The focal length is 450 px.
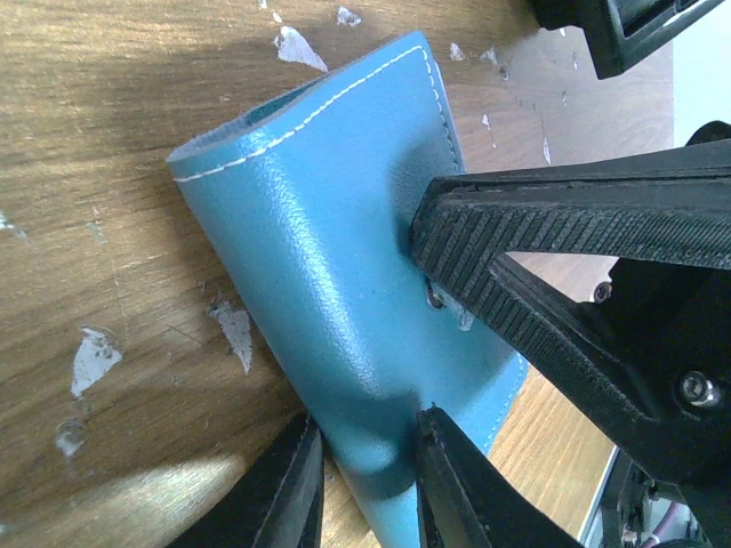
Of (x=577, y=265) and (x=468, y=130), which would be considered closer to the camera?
(x=468, y=130)

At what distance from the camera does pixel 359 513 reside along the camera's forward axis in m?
0.112

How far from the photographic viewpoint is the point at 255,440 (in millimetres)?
88

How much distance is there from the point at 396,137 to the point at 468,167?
66 mm

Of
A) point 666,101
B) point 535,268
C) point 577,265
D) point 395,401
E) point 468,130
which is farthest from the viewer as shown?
point 666,101

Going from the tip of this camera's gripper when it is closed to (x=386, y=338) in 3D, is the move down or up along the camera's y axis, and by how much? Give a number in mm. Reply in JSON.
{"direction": "up", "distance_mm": 23}

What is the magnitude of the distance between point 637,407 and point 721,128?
0.255ft

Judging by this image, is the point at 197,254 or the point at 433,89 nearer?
the point at 197,254

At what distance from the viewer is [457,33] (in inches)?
5.47

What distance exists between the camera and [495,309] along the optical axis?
0.090 metres

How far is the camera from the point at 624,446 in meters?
0.095

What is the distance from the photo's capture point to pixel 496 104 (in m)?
0.160

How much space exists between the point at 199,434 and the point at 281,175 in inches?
1.89

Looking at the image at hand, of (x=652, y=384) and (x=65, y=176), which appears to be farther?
(x=652, y=384)

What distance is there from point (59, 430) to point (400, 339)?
0.057 meters

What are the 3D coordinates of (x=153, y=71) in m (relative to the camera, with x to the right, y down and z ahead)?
(-0.034, -0.033, 0.071)

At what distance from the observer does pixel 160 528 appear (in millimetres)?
74

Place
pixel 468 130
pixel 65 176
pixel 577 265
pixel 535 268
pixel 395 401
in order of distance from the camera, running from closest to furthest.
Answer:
pixel 65 176, pixel 395 401, pixel 468 130, pixel 535 268, pixel 577 265

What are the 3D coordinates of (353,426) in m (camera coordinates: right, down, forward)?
(-0.002, 0.028, 0.085)

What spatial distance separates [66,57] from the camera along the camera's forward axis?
0.062m

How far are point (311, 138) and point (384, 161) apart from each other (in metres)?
0.019

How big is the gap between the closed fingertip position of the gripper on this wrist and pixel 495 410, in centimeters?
4.7

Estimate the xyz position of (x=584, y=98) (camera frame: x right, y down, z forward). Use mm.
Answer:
(117, -96, 236)

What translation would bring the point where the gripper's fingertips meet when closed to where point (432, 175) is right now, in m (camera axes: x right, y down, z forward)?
(0.014, -0.057, 0.003)

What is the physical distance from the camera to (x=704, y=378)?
0.086m

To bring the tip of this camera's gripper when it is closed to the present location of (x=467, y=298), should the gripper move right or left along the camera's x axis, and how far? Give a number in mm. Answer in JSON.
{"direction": "right", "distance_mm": 20}
